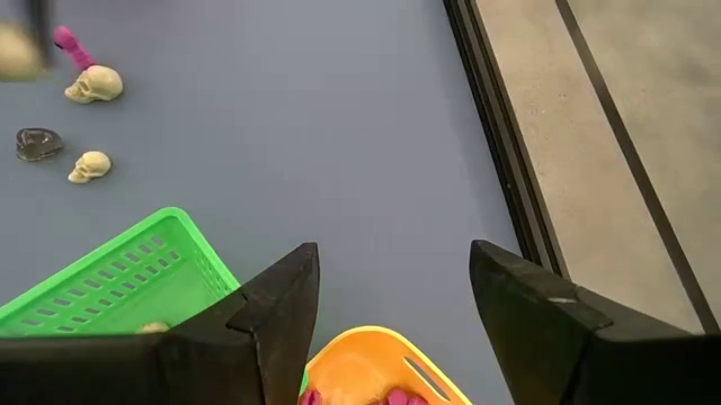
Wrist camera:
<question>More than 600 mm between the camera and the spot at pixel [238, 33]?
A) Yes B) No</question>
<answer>B) No</answer>
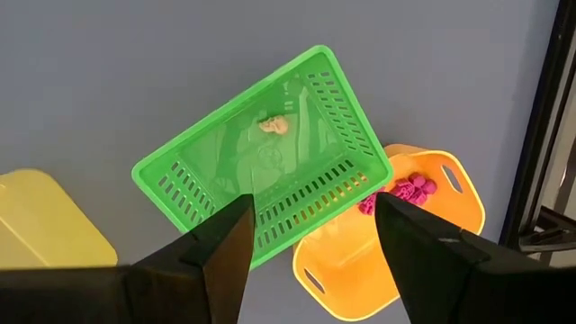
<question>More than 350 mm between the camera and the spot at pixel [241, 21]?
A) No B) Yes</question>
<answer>A) No</answer>
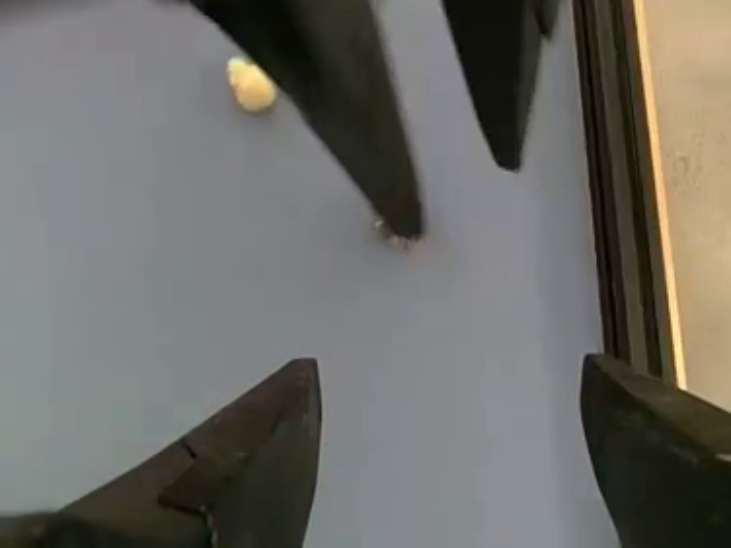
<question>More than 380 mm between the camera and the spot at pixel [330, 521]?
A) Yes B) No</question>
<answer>B) No</answer>
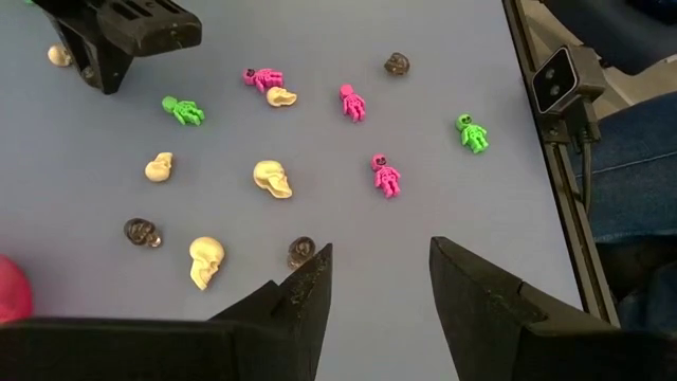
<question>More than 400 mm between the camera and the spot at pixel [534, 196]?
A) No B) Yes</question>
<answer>A) No</answer>
